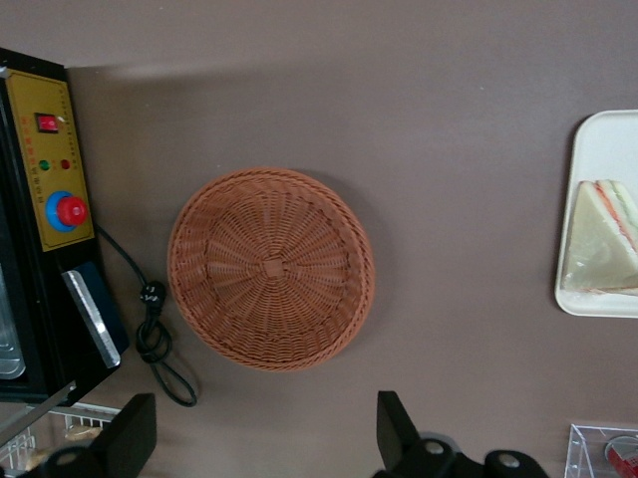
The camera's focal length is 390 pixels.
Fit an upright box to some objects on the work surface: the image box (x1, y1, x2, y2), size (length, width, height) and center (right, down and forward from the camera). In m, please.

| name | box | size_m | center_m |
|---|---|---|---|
| brown wicker basket | [168, 168, 375, 370] | [0.282, 0.279, 0.056] | [-0.068, 0.044, 0.556] |

